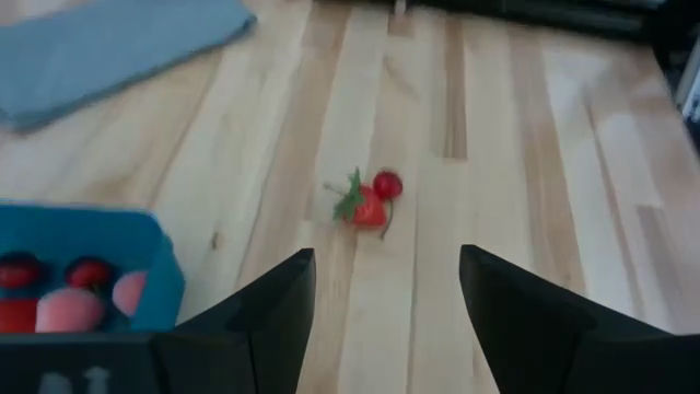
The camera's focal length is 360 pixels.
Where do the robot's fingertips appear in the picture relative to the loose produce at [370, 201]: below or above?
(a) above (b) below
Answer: (b) below
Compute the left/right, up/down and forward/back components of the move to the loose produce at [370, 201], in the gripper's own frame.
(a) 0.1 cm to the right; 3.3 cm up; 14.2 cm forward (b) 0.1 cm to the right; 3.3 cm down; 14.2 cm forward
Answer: (b) 0.1 cm to the right; 3.3 cm down; 14.2 cm forward
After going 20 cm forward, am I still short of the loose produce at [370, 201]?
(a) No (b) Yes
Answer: (a) No
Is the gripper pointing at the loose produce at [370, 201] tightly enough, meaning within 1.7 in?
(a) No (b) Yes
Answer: (b) Yes
